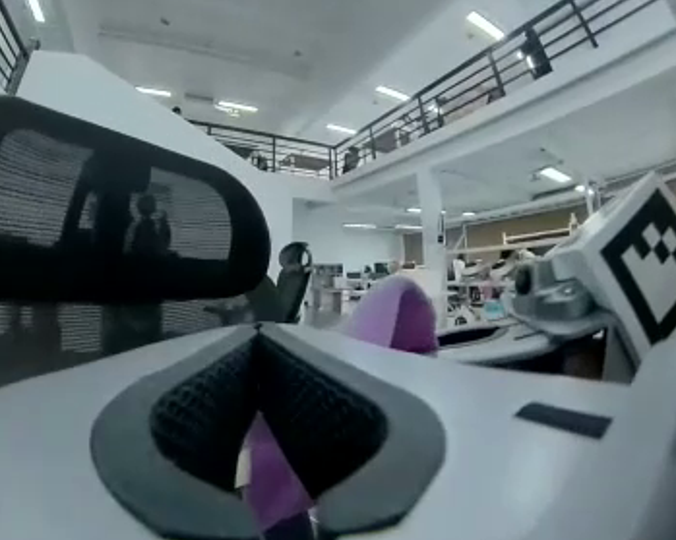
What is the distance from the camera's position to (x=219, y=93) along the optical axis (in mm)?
5363

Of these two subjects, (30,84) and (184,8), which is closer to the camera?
(30,84)

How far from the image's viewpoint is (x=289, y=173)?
5.046m

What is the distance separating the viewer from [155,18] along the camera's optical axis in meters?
3.060

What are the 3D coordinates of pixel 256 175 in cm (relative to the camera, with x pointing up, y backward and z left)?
(113.8, -331.0, 96.4)

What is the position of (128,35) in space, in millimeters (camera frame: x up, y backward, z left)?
(4170, -3231, 3657)

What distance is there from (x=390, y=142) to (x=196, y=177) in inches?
196.02

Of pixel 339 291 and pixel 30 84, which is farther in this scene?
pixel 339 291

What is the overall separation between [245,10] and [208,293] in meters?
5.366

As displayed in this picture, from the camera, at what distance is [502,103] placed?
2781 mm

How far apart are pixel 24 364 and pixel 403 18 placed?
578.8 centimetres

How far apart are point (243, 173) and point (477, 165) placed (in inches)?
123.93

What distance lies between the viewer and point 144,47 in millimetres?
3602

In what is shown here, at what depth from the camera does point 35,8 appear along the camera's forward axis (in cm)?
162.0

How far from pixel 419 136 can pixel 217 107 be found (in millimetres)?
4674

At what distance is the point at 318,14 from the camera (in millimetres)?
3684

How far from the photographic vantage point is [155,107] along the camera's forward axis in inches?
98.85

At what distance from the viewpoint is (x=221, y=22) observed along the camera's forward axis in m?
3.514

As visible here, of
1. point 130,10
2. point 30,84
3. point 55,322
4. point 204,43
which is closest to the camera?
point 55,322

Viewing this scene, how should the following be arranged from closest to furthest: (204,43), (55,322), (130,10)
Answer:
(55,322)
(130,10)
(204,43)

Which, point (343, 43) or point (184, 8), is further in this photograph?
point (343, 43)

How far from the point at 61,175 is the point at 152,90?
725.7 centimetres

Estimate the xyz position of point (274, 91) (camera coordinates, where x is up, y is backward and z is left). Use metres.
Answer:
(3.938, -5.575, 1.282)
